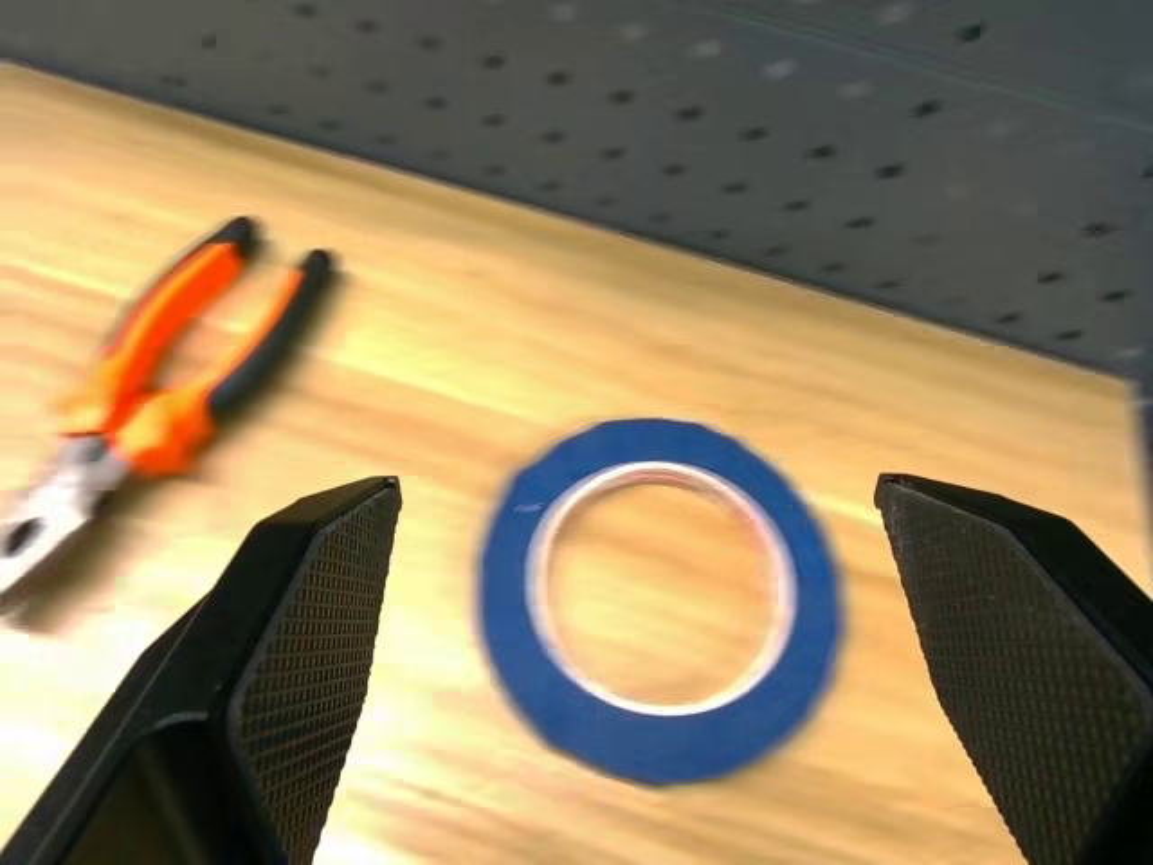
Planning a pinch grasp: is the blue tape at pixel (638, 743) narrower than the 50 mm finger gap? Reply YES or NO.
NO
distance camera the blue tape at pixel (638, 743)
About 195 mm
